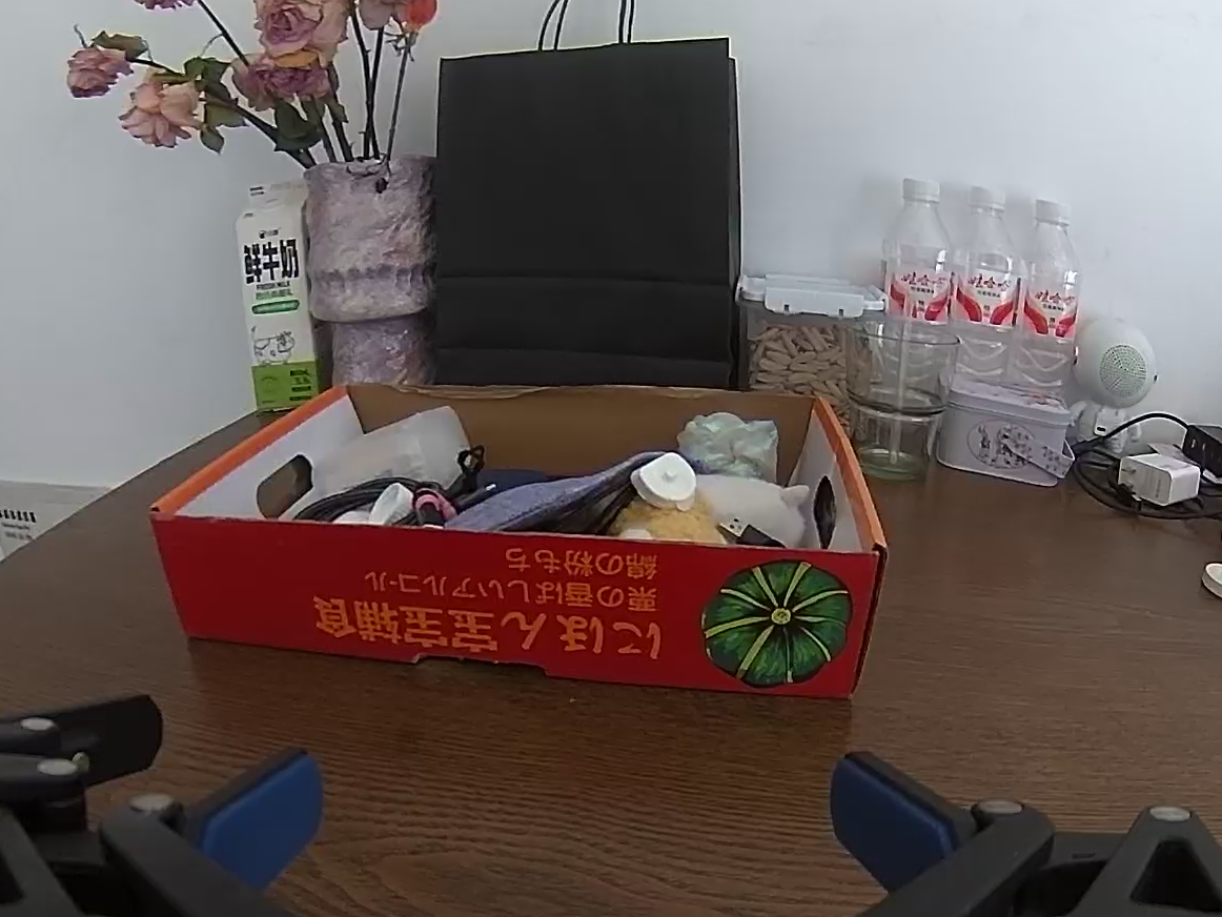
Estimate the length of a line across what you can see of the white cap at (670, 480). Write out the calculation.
Actual span ~ 3.1 cm
Edge pixels: (631, 476), (696, 483)
Span in the image = sqrt((696 - 631)**2 + (483 - 476)**2) = 65 px
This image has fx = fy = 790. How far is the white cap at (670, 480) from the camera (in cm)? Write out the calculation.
Depth = focal length * actual span / span in the image = 790 * 3.1 / 65 = 37.7 cm
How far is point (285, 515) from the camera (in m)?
0.44
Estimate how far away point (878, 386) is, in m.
0.53
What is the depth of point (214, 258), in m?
0.81
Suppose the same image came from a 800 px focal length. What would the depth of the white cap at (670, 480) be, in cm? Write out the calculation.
Depth = focal length * actual span / span in the image = 800 * 3.1 / 65 = 38.2 cm
